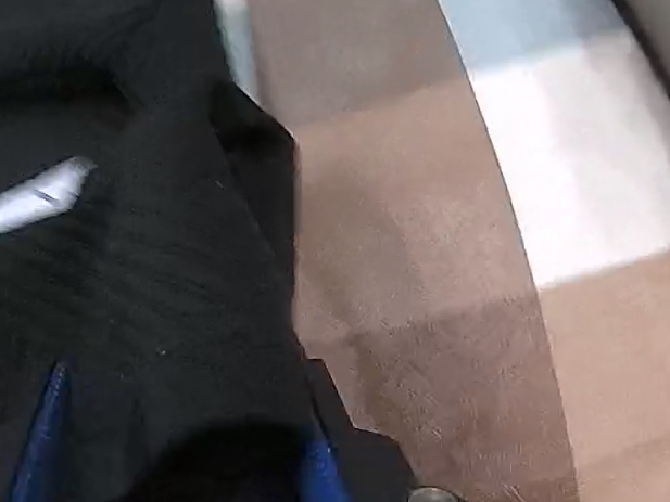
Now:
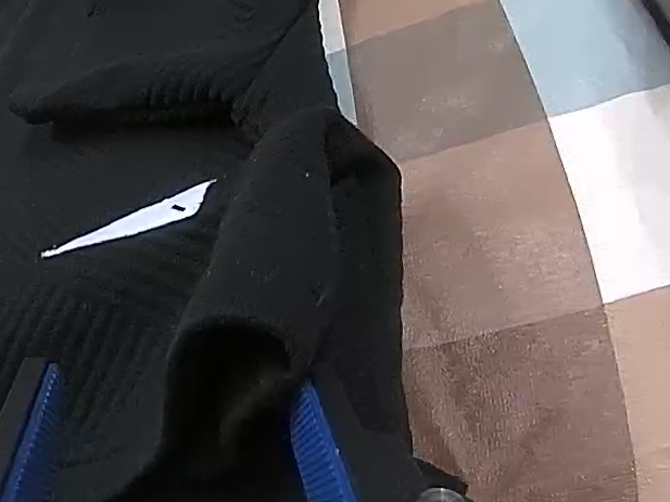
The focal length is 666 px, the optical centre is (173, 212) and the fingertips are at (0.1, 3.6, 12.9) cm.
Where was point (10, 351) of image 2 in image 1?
out of view
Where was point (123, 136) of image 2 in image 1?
[6, 110]
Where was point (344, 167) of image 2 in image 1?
[231, 139]
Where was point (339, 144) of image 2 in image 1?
[224, 113]
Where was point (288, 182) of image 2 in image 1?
[174, 156]
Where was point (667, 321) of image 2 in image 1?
[610, 309]
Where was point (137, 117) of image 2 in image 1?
[16, 90]
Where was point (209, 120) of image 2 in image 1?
[88, 89]
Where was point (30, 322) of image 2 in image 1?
out of view
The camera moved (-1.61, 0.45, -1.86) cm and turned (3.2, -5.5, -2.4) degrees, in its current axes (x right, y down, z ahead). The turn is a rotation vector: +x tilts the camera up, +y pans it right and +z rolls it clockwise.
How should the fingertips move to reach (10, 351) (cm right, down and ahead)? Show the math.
Same point in image 1: out of view, so can't triangulate
Estimated depth ≈ 19.2 cm
Right of the camera ≈ -4.9 cm
Down from the camera ≈ 4.2 cm
From the fingertips = (right, down, depth) - fingertips = (-4.9, 4.2, 19.2) - (0.1, 3.6, 12.9) = (-5.0, 0.6, 6.3) cm
Between the fingers? no
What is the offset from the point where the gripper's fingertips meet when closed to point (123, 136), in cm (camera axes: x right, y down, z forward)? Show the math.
Same point in image 1: (6, 110)
Lens distortion: too large to triangulate
Estimated depth ≈ 25.5 cm
Right of the camera = (x - centre x) * depth / focal length = (123 - 173) * 25.5 / 666 = -1.9 cm
Down from the camera = (y - centre y) * depth / focal length = (136 - 212) * 25.5 / 666 = -2.9 cm
From the fingertips = (right, down, depth) - fingertips = (-1.9, -2.9, 25.5) - (0.1, 3.6, 12.9) = (-2.0, -6.5, 12.6) cm
Between the fingers? no
